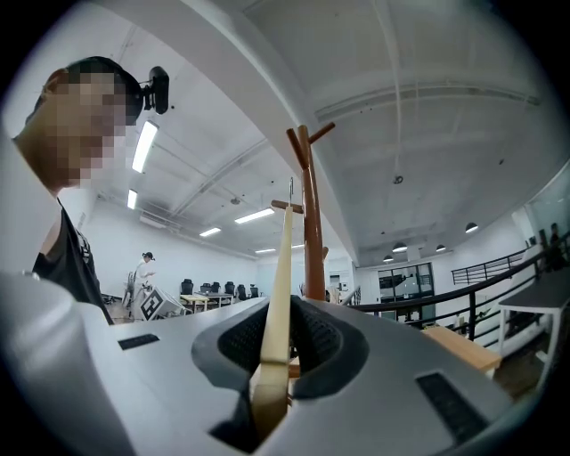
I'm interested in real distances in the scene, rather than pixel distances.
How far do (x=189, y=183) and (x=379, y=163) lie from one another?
4.38 m

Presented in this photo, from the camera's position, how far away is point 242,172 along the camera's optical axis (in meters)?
2.83

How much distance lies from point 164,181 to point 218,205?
176.6 centimetres

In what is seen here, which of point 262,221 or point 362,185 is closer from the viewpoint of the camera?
point 362,185

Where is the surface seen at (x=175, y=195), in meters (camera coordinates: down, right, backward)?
(-0.995, -3.197, -3.221)

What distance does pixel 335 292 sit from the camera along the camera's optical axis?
344.3cm

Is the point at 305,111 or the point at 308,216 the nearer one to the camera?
the point at 308,216

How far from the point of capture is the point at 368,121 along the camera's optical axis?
1560mm

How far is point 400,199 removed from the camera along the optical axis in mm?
3111

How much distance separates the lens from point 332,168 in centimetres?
253.4

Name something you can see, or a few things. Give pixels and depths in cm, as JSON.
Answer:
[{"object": "rack pole", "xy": [312, 223], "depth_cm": 24.1}]

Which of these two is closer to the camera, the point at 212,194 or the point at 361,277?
the point at 212,194

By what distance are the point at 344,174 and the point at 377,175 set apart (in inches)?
31.35

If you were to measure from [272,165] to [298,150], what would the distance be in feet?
8.81

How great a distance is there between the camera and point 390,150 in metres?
1.95

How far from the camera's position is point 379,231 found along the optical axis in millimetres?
4797

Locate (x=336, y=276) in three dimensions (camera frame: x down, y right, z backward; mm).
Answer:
(2131, 2323, -5714)

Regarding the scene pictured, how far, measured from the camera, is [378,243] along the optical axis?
18.958ft
